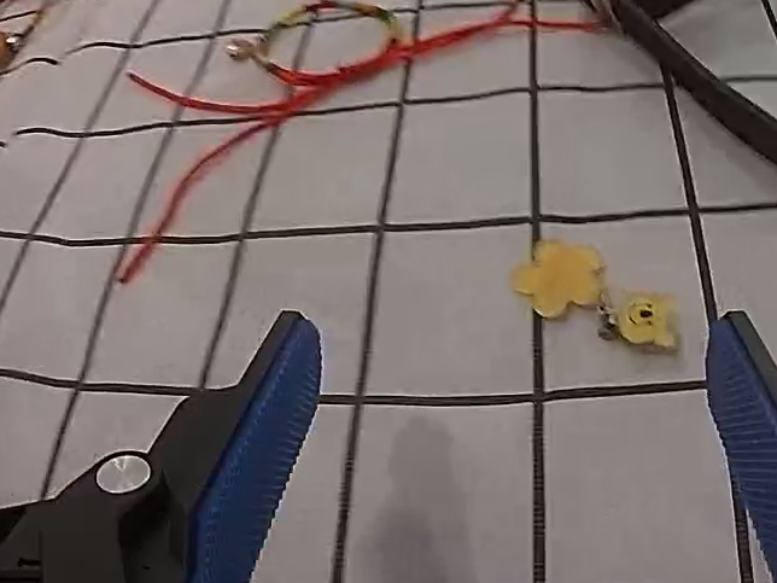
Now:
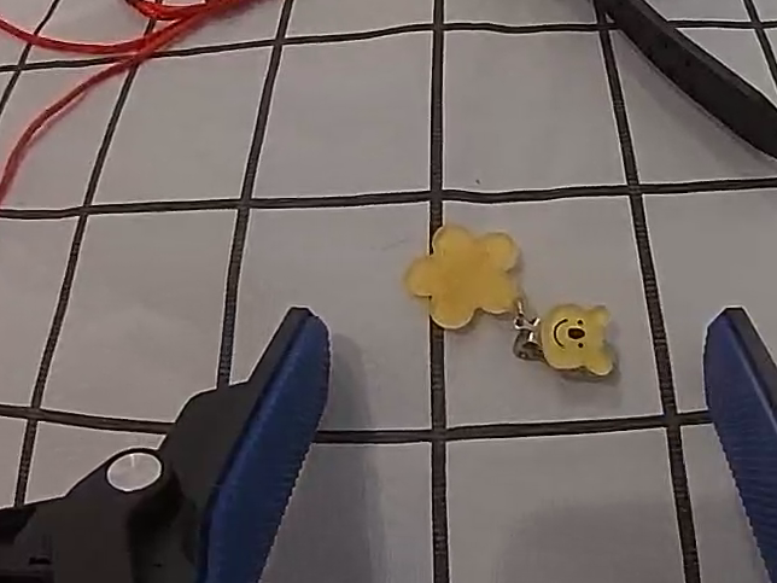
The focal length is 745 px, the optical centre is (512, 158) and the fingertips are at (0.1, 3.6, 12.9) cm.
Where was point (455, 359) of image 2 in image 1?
[552, 339]
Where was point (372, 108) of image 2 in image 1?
[482, 153]
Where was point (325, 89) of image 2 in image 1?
[442, 140]
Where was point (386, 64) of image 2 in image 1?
[492, 119]
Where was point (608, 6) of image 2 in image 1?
[671, 67]
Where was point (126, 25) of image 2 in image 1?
[268, 90]
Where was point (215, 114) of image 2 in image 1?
[351, 160]
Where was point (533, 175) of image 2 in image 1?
[613, 202]
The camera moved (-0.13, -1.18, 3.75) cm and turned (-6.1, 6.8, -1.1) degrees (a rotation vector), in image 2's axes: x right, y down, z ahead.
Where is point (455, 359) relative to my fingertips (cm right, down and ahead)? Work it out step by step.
Match in image 1: (552, 339)
Lens distortion: small
With the camera's turn undone = (552, 339) rotated by (6.1, -6.8, 1.1) degrees = (461, 257)
Parallax in y = 257 - 359 = -102 px
Pixels from centre = 257 - 158 = 99 px
Depth = (focal length * move down - pixels from centre * move ahead) / parallax = (745 * (-1.18) - 99 * 3.75) / (-102) = (-879.1 - 371.25) / (-102) = -1250.35 / (-102) = 12.3 cm
Right of the camera = (x - centre x) * depth / focal length = (455 - 512) * 12.3 / 745 = -0.9 cm
Down from the camera = (y - centre y) * depth / focal length = (359 - 158) * 12.3 / 745 = 3.3 cm
From the fingertips = (right, down, depth) - fingertips = (-0.9, 3.3, 12.3) - (0.1, 3.6, 12.9) = (-1.0, -0.3, -0.6) cm
Between the fingers? yes
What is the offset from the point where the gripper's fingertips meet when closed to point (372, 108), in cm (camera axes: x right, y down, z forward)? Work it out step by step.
Match in image 1: (482, 153)
Lens distortion: small
With the camera's turn undone = (482, 153) rotated by (6.1, -6.8, 1.1) degrees = (393, 71)
Parallax in y = 71 - 108 = -37 px
Pixels from centre = 71 - 158 = -87 px
Depth = (focal length * move down - pixels from centre * move ahead) / parallax = (745 * (-1.18) - (-87) * 3.75) / (-37) = (-879.1 - (-326.25)) / (-37) = -552.85 / (-37) = 14.9 cm
Right of the camera = (x - centre x) * depth / focal length = (372 - 512) * 14.9 / 745 = -2.8 cm
Down from the camera = (y - centre y) * depth / focal length = (108 - 158) * 14.9 / 745 = -1.0 cm
From the fingertips = (right, down, depth) - fingertips = (-2.8, -1.0, 14.9) - (0.1, 3.6, 12.9) = (-2.9, -4.6, 2.0) cm
Between the fingers? no
